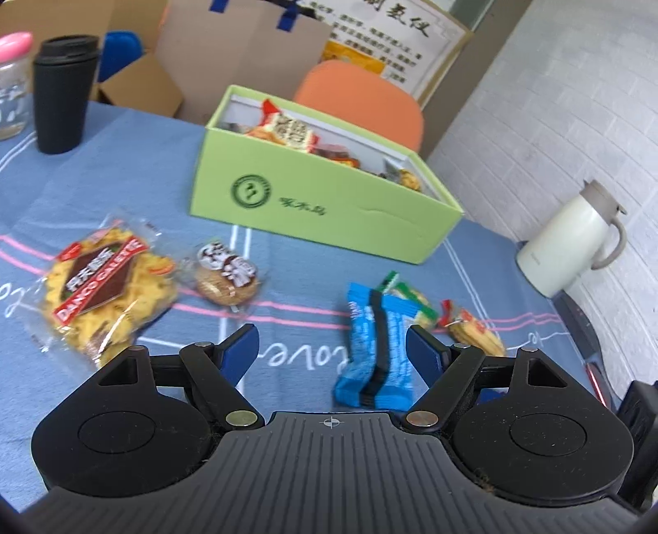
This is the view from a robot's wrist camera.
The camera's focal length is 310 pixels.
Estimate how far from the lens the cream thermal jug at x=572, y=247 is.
47.4 cm
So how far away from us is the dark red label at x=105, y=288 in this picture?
14.5 cm
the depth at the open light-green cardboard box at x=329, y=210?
29.1 cm
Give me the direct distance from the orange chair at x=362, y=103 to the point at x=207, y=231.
56.9 cm
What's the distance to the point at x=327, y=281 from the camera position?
28.5 cm
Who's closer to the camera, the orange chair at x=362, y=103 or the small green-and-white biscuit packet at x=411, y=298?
the small green-and-white biscuit packet
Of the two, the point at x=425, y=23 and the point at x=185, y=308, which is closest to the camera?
the point at x=185, y=308
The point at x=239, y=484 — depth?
4.0 cm
